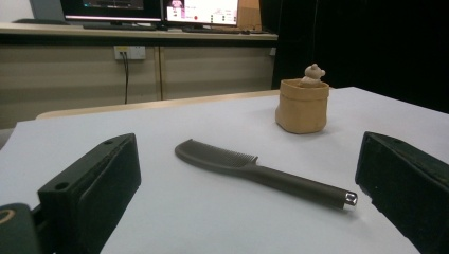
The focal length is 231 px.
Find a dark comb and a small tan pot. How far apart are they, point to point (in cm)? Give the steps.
Dark comb: at (259, 172), depth ≈ 25.3 cm
Small tan pot: at (300, 109), depth ≈ 35.8 cm
Difference across the image ≈ 11.2 cm
Depth difference = 35.8 - 25.3 = 10.5 cm
Total distance = sqrt(difference across the image^2 + depth difference^2) = sqrt(11.2^2 + 10.5^2) = 15.4 cm
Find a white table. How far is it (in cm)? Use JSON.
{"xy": [175, 217], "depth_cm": 21.0}
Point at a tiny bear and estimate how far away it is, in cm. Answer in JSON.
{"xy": [315, 74], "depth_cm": 38.0}
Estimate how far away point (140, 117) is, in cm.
40.3
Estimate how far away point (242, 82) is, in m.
1.829
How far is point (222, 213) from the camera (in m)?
0.217
